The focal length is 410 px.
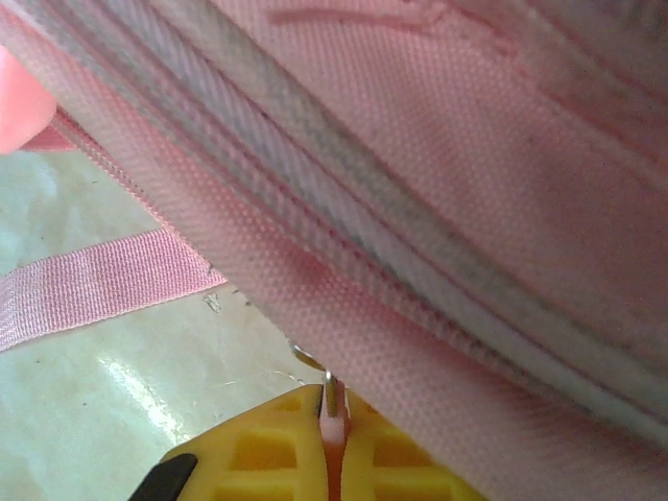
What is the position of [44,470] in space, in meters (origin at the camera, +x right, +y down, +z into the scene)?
(-0.087, 0.065, 0.122)

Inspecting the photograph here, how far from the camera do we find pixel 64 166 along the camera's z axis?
0.503 ft

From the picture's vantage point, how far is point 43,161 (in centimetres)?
15.5

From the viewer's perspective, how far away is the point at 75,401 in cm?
12.7

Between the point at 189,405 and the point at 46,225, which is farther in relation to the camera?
the point at 46,225

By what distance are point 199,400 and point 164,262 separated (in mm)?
47

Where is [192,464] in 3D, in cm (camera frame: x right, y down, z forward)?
(-2.1, 3.1, 6.1)

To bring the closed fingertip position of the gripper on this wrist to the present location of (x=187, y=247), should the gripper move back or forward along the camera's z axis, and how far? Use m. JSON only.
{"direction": "forward", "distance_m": 0.045}

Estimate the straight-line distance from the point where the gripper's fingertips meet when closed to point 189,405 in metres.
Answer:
0.055

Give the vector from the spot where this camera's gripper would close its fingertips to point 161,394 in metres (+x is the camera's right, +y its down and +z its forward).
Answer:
(-0.054, 0.007, 0.032)

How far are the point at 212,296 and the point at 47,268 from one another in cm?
6.2

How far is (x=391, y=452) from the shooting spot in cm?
7.0

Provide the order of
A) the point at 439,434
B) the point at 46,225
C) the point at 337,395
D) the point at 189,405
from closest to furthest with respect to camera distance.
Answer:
the point at 439,434, the point at 337,395, the point at 189,405, the point at 46,225

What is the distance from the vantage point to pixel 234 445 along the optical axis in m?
0.067

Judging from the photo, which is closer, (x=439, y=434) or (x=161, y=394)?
(x=439, y=434)

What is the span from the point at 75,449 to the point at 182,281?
0.059m

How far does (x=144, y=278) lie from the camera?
13.7 centimetres

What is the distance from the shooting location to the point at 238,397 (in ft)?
0.403

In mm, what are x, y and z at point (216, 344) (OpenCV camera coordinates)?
(-37, 28, 128)

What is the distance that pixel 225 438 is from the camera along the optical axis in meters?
0.069

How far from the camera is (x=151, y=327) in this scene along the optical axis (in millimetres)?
132

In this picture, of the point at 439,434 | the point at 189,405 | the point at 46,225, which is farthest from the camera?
the point at 46,225

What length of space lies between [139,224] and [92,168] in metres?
0.032

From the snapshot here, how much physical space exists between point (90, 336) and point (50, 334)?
0.014m
